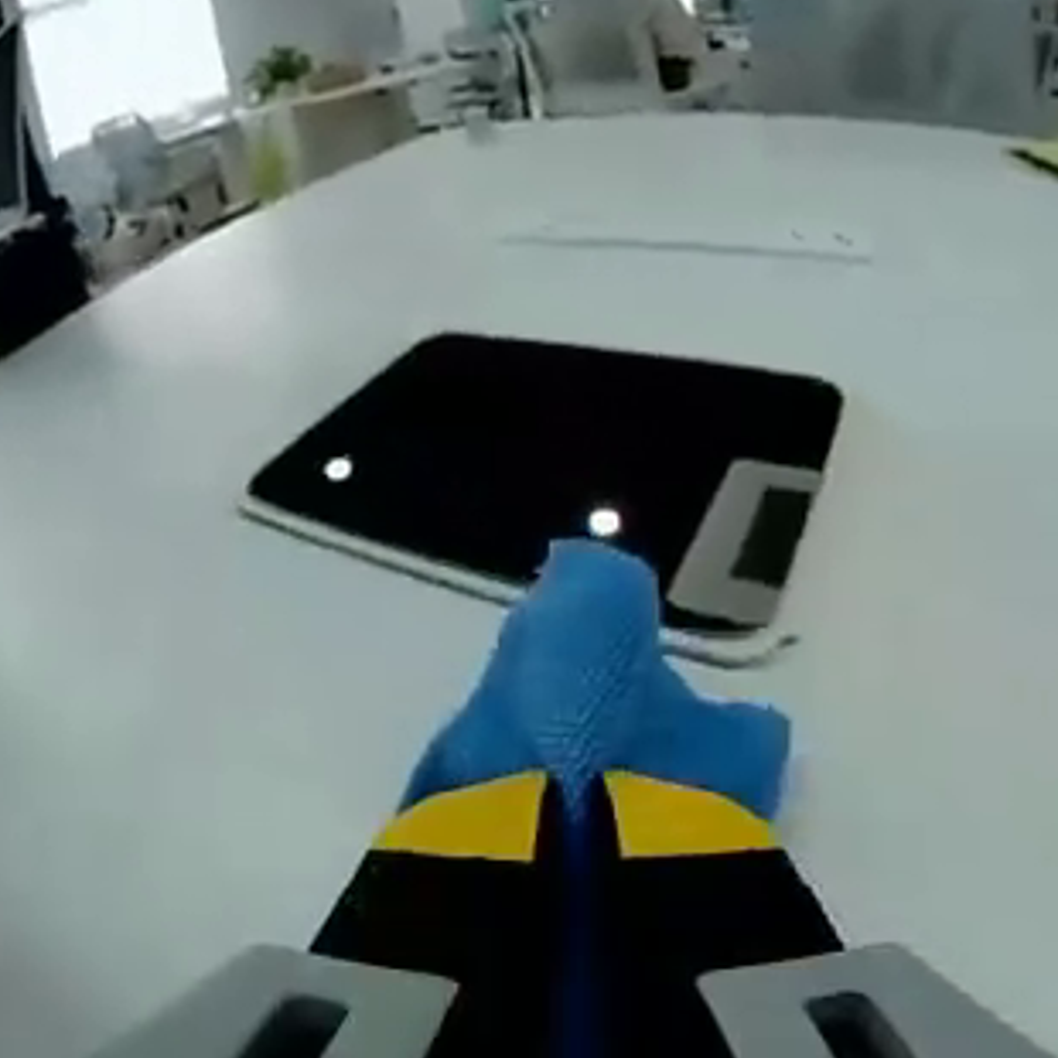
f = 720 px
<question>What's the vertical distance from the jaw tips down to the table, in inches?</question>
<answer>The fingertips are 2 inches off the table.</answer>
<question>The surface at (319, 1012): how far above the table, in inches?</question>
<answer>Relative to the table, the height of the surface at (319, 1012) is 4 inches.</answer>
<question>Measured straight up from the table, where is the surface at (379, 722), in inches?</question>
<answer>Measured up from the table, the surface at (379, 722) is at 0 inches.</answer>
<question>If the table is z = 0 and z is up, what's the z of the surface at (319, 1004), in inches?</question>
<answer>Measured up from the table, the surface at (319, 1004) is at 4 inches.</answer>
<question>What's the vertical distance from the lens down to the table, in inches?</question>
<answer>The camera is 7 inches above the table.</answer>
